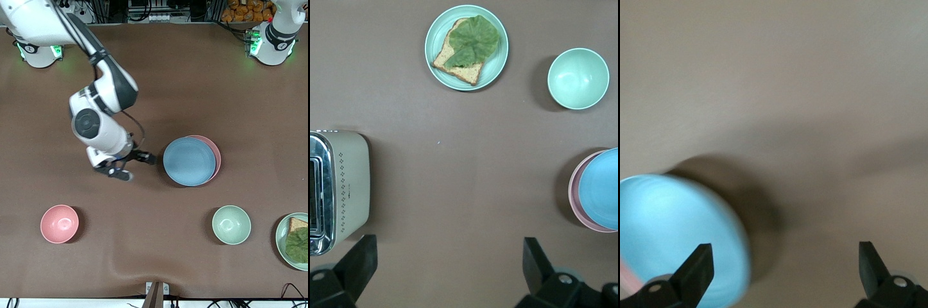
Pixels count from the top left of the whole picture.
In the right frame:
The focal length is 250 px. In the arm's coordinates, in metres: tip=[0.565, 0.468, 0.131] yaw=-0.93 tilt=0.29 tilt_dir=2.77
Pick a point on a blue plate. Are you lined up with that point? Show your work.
Blue plate: pixel (668, 244)
Going straight down, the gripper lands at: (821, 176)
Offset right in the image ≈ -0.201 m
Offset up in the image ≈ -0.099 m
Image right, in the arm's axes = (cos(yaw), sin(yaw)) = (cos(-0.93), sin(-0.93)) = (0.598, -0.802)
Image up, in the arm's axes = (-sin(yaw), cos(yaw)) = (0.802, 0.598)
Move = offset right × image right + offset up × image up = -0.201 × (0.598, -0.802) + (-0.099) × (0.802, 0.598) = (-0.200, 0.102) m
New position = tip + move = (0.565, 0.468) + (-0.200, 0.102) = (0.365, 0.570) m
Distance to move = √((-0.200)² + 0.102²) = 0.225 m
Lined up (within 0.02 m)? 0.225 ≥ 0.02, so no
